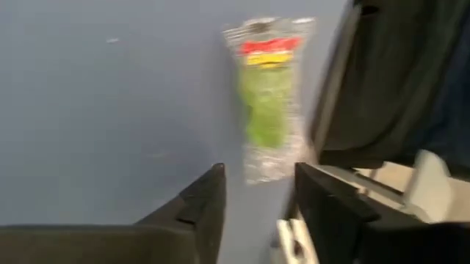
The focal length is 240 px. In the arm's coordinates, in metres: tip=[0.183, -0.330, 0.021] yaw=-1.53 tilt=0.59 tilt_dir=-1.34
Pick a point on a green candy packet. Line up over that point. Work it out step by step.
Green candy packet: pixel (268, 96)
Spot straight below the gripper: (243, 167)
Offset right in the image ≈ 0.006 m
Offset up in the image ≈ 0.036 m
Image right, in the arm's axes = (cos(yaw), sin(yaw)) = (cos(-1.53), sin(-1.53)) = (0.041, -0.999)
Image up, in the arm's axes = (-sin(yaw), cos(yaw)) = (0.999, 0.041)
Move = offset right × image right + offset up × image up = 0.006 × (0.041, -0.999) + 0.036 × (0.999, 0.041) = (0.036, -0.005) m
Goal = tip + move = (0.183, -0.330) + (0.036, -0.005) = (0.219, -0.335) m
Length of the move = √(0.036² + (-0.005)²) = 0.036 m
Lined up before the move (within 0.02 m)? 0.036 ≥ 0.02, so no
